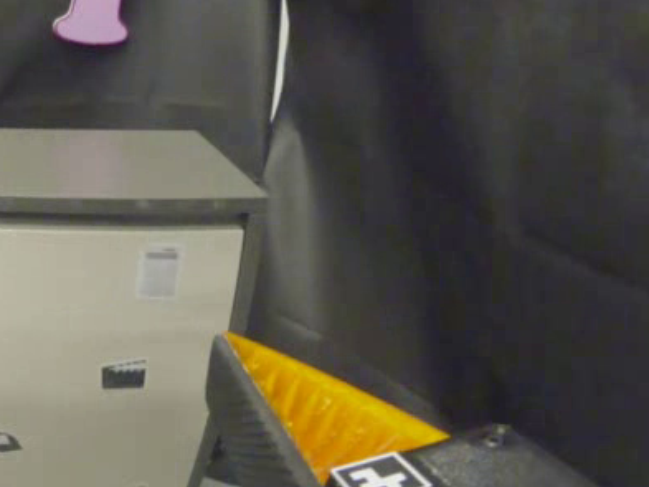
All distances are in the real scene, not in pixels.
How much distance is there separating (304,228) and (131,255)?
613mm

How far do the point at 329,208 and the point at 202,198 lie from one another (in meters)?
0.549

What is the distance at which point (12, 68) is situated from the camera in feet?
2.739

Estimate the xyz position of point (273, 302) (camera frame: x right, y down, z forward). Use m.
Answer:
(-0.096, 0.134, 1.065)

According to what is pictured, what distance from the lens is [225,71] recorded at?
38.49 inches

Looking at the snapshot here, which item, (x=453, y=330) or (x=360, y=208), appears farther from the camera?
(x=360, y=208)

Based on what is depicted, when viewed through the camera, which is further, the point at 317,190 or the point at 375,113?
the point at 317,190

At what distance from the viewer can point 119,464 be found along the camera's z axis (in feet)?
1.823

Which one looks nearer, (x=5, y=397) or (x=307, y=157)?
(x=5, y=397)

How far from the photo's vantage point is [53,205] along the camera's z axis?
0.380 meters

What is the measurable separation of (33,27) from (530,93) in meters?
0.882

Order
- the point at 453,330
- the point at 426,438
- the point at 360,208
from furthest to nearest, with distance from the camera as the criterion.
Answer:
the point at 360,208 > the point at 453,330 > the point at 426,438

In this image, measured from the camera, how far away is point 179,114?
1.010m

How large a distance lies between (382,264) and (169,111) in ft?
1.823

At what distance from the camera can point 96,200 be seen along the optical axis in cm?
39.3

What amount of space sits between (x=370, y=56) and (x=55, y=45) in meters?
0.611

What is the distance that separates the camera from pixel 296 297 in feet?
3.391

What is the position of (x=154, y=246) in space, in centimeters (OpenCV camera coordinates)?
(-14.2, 0.4, 43.1)

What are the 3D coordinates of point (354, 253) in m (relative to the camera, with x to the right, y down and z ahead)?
(0.052, 0.020, 0.908)

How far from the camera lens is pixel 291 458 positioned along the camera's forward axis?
10.3cm

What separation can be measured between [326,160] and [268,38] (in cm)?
29.6

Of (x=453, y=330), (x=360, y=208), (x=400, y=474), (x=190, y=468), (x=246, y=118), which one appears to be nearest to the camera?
(x=400, y=474)

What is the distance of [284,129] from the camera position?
1031mm
